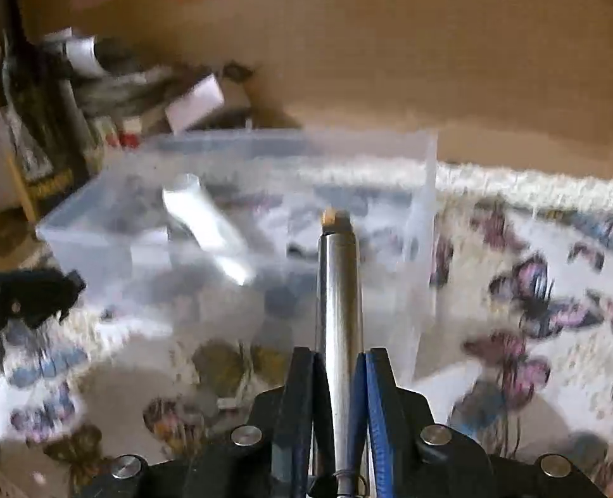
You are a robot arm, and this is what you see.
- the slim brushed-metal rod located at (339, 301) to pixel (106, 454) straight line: 16 cm
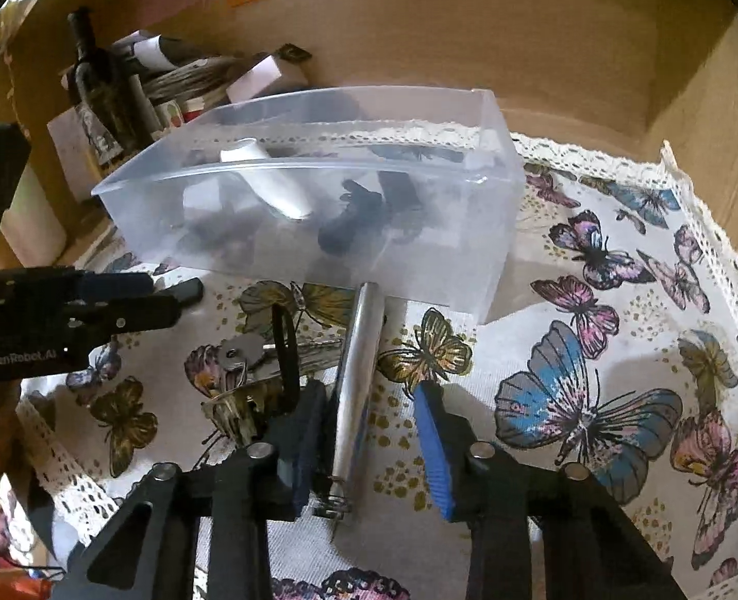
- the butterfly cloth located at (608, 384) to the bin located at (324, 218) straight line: 15 cm
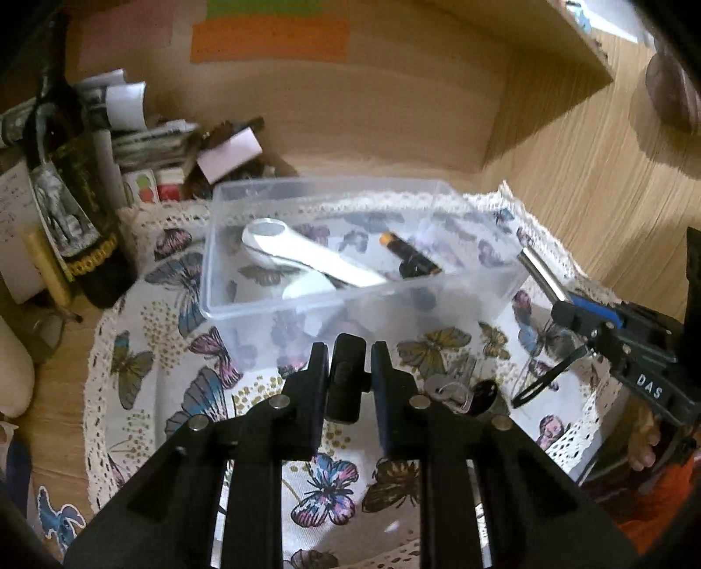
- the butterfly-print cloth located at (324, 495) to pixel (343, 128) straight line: 42 cm
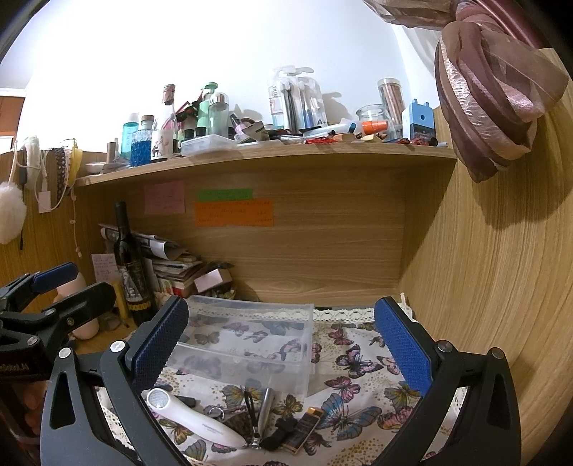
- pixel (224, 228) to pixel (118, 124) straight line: 56 cm
